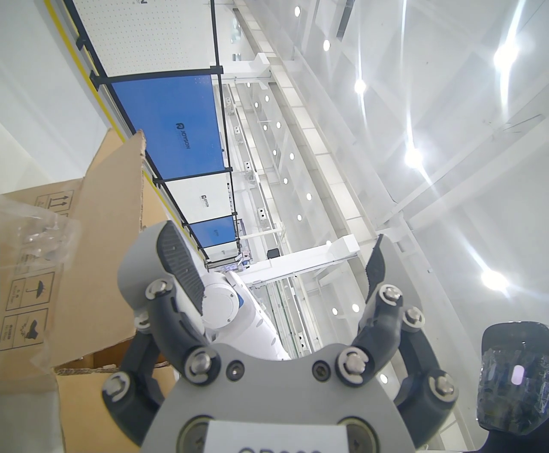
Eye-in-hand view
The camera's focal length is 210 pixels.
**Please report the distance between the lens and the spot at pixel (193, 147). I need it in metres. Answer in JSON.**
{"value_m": 2.64}

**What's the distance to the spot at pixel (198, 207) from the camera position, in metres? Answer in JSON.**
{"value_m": 3.80}

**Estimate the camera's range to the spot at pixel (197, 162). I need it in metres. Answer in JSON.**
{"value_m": 2.89}

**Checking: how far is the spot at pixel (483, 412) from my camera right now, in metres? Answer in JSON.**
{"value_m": 0.30}

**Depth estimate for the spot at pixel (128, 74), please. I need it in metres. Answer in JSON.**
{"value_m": 1.75}

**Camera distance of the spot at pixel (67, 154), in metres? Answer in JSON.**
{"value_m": 1.30}

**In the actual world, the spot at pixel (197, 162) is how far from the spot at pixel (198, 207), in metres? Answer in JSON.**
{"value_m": 1.13}

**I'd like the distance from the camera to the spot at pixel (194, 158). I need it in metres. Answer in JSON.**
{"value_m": 2.82}

